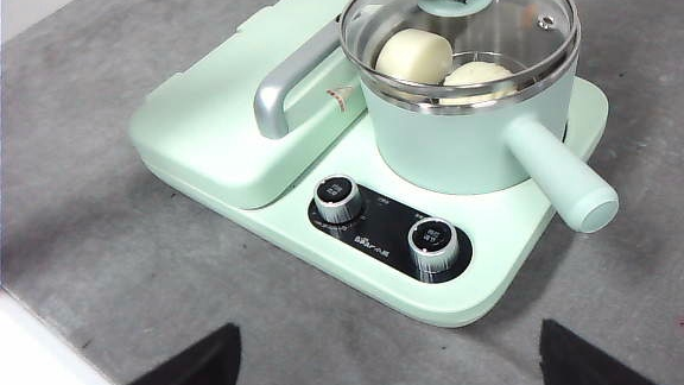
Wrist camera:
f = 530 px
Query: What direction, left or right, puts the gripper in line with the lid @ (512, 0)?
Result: Right, I think.
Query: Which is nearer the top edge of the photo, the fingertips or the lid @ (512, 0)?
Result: The lid @ (512, 0) is nearer the top of the photo than the fingertips.
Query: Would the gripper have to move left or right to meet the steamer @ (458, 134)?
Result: I'd say right.
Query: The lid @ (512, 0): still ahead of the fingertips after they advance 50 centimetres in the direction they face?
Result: nope
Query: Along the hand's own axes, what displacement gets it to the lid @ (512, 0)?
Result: Move 0.09 metres to the right, 0.07 metres up and 0.31 metres forward.
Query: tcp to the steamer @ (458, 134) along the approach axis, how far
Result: Looks like 0.24 metres.
